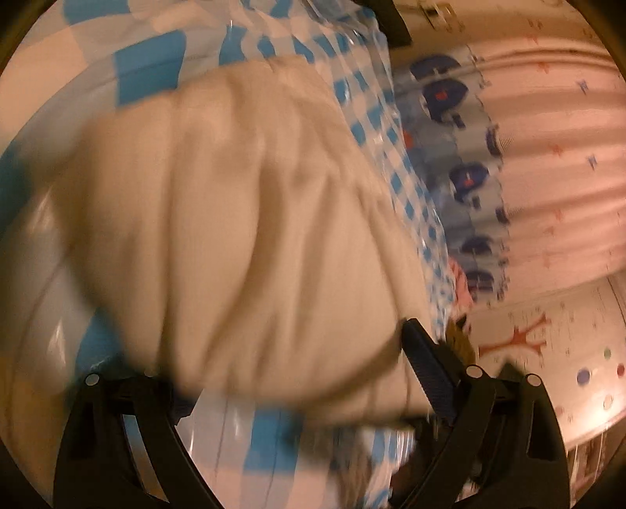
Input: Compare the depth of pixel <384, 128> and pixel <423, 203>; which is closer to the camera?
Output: pixel <384, 128>
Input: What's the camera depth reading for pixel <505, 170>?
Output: 82.0 centimeters
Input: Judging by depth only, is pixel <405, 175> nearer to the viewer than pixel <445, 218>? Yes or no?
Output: yes
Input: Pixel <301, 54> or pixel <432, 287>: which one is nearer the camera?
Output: pixel <301, 54>
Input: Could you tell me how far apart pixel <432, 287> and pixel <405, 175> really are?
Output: 43.9 centimeters
